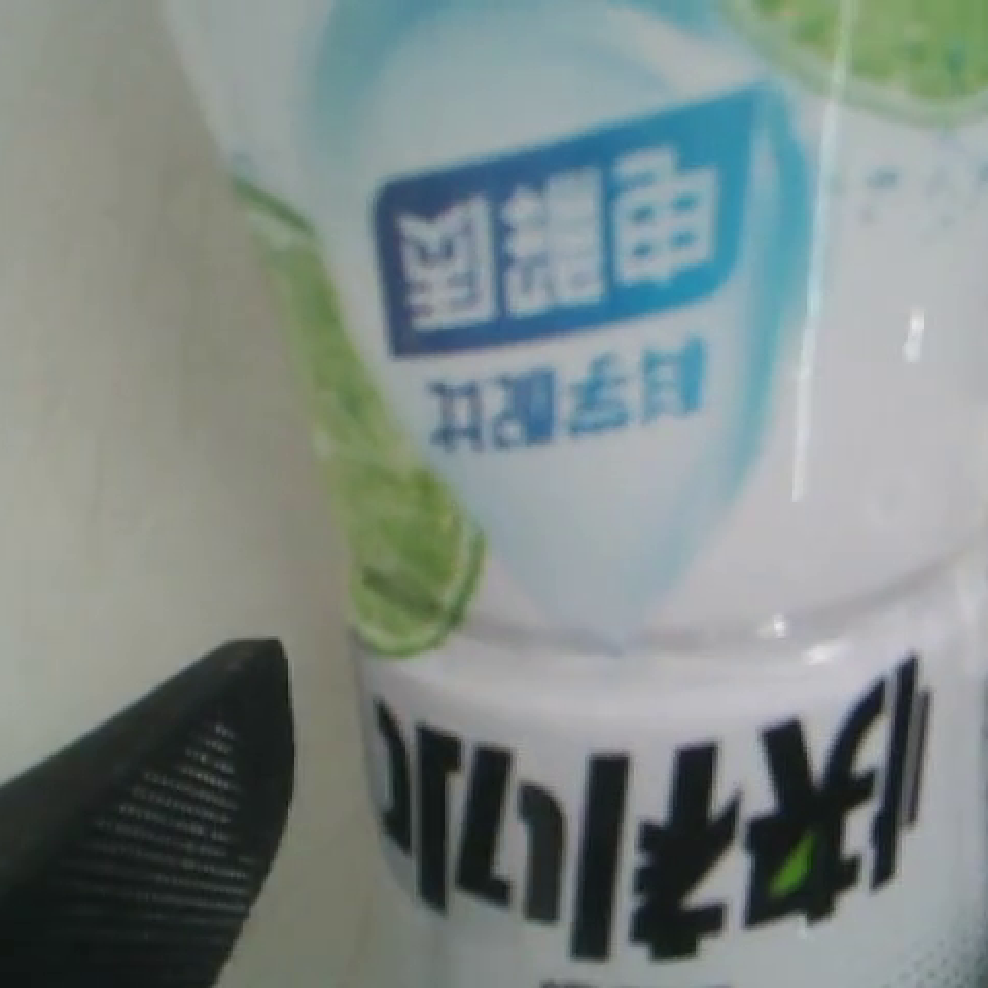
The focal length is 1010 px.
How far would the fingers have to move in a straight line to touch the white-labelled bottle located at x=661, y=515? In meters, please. Estimated at 0.065m.
